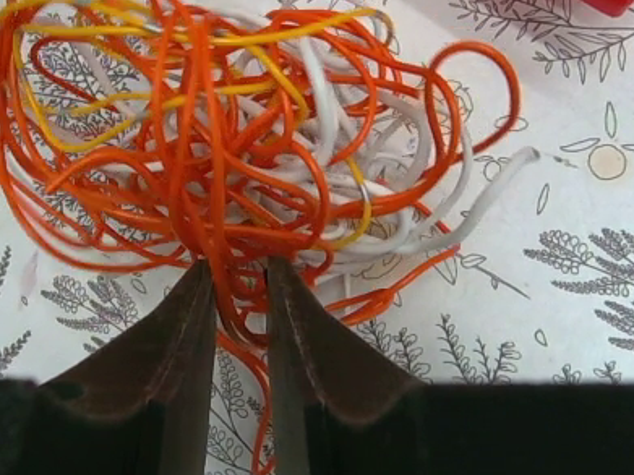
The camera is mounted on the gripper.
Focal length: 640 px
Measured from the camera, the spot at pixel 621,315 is 6.7in away.
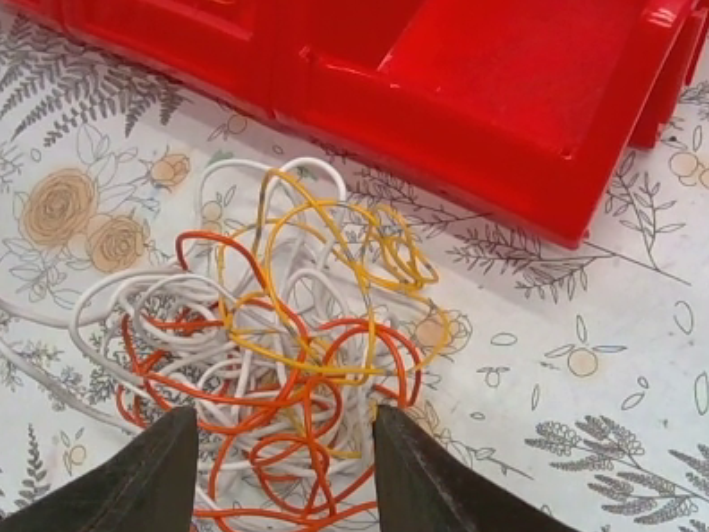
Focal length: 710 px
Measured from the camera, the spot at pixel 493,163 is 8.8in away.
